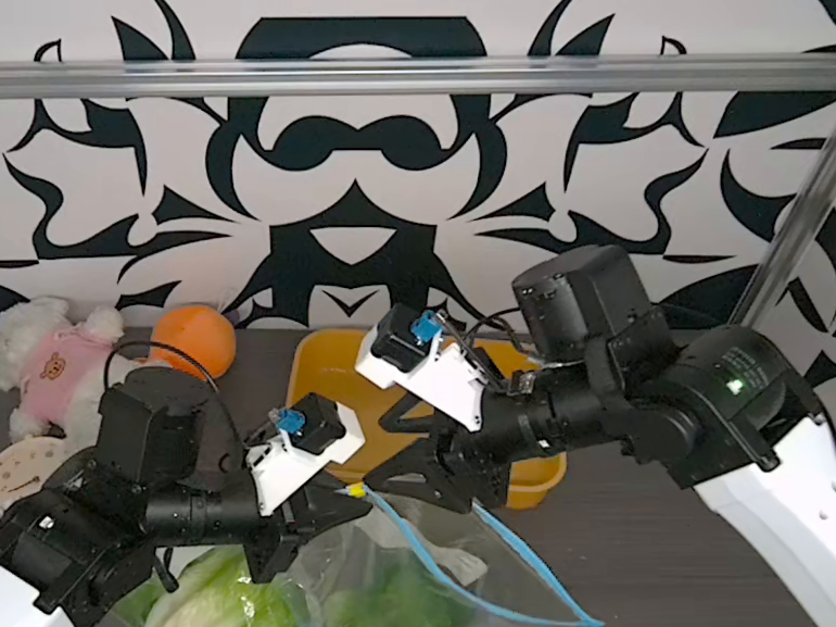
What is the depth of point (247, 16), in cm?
92.0
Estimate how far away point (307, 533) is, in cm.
57.5
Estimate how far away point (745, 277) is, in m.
1.21
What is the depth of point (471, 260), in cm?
117.7
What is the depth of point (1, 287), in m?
1.20
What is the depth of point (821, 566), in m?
0.43
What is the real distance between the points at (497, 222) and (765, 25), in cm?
37.0
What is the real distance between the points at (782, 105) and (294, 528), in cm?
86.3
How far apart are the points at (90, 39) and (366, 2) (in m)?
0.31
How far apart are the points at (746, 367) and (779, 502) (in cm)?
7.3
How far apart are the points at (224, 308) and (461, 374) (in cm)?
70.1
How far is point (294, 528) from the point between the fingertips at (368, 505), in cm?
10.3
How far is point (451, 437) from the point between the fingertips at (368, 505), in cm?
12.9
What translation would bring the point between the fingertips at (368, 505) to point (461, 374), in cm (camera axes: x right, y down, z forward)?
5.2, -9.8, -12.3
